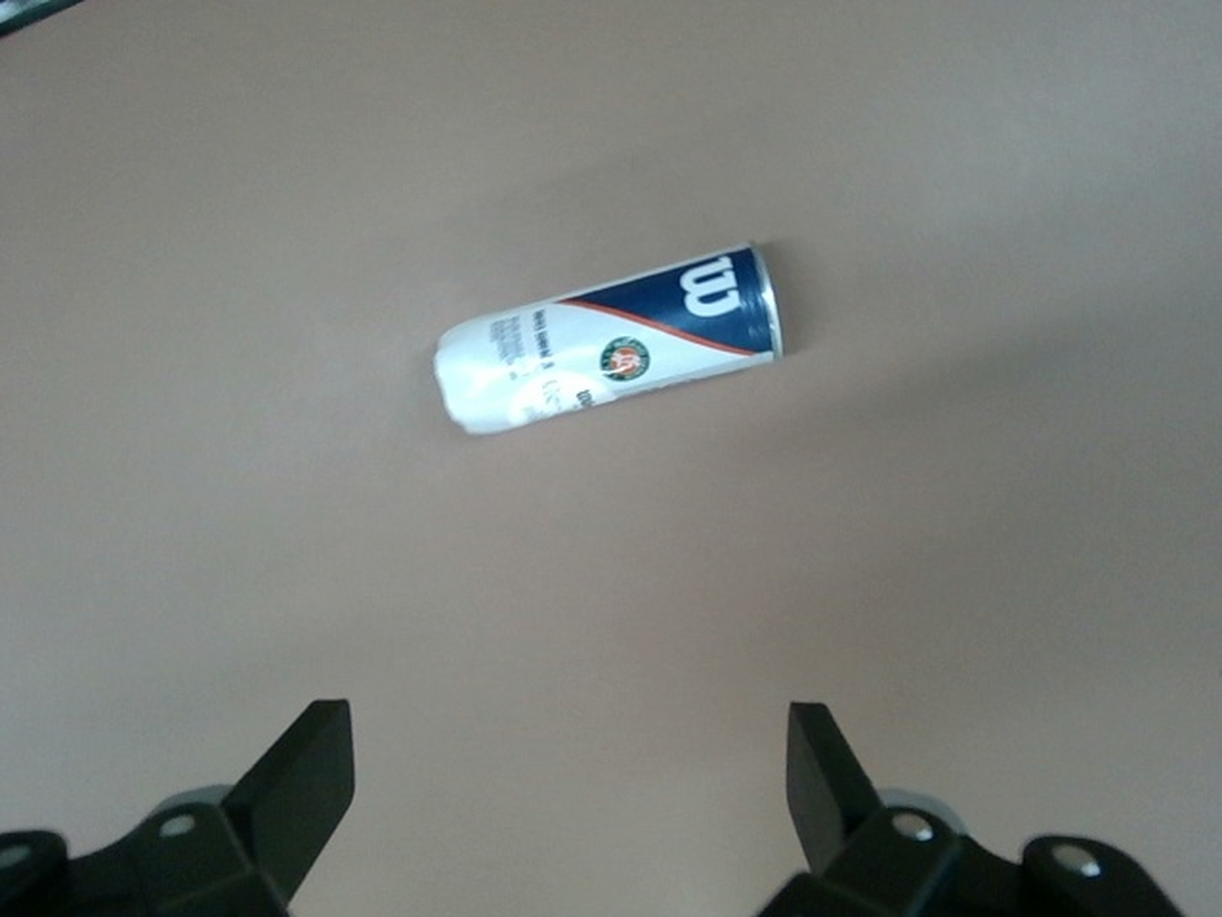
Report the longest visible dimension of the can. Use cm. Leave out the unit.
=> 20.7
For a two-finger grasp, how wide is the can, in cm? Leave out the unit.
=> 6.8
